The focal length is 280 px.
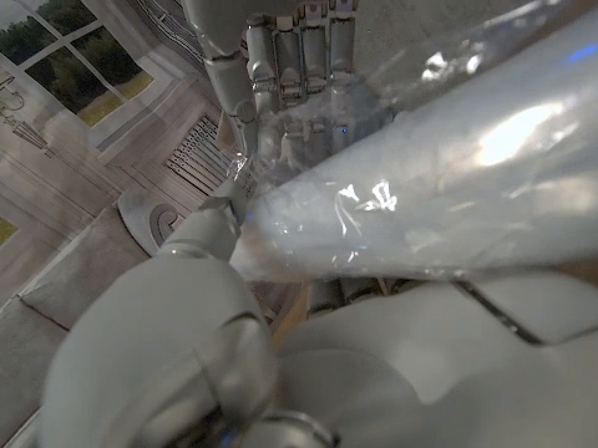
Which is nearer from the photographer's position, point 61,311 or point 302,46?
point 302,46

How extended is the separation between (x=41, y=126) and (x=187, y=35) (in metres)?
0.350

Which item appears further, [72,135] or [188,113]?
[188,113]

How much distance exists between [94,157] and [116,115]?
3.63 inches

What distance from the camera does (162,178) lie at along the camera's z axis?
0.592 metres

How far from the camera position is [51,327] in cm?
48.5

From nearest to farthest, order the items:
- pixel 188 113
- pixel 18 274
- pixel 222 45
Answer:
pixel 222 45
pixel 18 274
pixel 188 113

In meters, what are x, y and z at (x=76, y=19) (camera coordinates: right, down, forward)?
(-0.421, -0.358, 0.565)

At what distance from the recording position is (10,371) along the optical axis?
18.02 inches

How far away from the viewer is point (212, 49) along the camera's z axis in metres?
0.163

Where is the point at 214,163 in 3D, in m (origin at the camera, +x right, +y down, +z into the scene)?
(-0.180, -0.120, 0.618)

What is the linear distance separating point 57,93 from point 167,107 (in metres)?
0.176

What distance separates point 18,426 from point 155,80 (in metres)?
0.602

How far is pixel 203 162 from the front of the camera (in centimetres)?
61.3

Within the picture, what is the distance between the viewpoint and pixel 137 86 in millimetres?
608

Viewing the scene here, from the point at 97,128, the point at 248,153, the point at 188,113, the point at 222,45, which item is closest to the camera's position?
the point at 222,45

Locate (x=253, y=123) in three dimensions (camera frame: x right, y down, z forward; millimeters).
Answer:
(-31, -64, 196)

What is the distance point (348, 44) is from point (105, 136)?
535 millimetres

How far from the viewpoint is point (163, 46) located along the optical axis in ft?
2.131

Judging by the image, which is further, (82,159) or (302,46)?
(82,159)

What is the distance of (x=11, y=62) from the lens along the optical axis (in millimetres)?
511

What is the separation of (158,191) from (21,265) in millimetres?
235

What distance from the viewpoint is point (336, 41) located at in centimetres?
20.7
